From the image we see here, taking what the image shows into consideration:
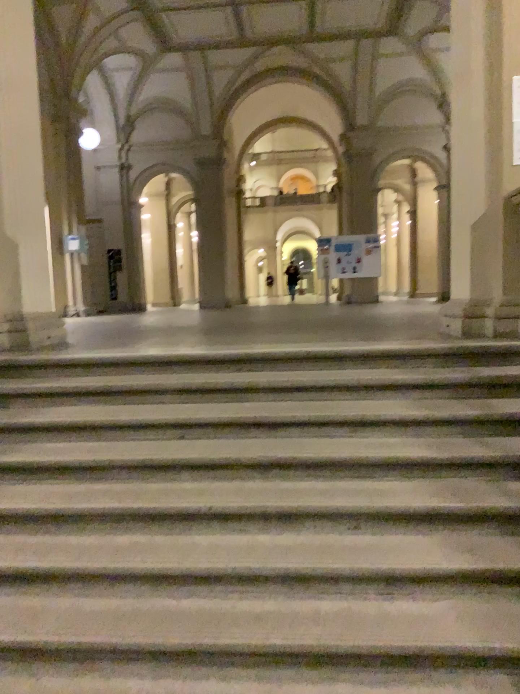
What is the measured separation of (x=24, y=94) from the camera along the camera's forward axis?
186 inches

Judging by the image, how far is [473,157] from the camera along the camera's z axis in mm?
4270

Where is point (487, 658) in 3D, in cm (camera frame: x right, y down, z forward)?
(85, 119, 215)

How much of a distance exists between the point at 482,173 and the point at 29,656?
410 centimetres

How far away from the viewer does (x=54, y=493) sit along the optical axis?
2.83 meters

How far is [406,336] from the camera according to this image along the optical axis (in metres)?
4.05

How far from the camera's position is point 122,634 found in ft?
7.38

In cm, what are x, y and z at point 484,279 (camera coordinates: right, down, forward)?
(170, -45, 432)

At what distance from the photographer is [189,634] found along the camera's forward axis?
223 centimetres

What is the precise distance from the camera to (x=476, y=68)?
4.20 metres

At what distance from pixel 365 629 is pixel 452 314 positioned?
8.85 feet

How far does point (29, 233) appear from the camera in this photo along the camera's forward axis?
4.73 meters

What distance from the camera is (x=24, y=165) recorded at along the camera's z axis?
185 inches

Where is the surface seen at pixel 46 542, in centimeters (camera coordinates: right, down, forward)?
(-94, 89, 253)

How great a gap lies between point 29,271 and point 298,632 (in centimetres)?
371
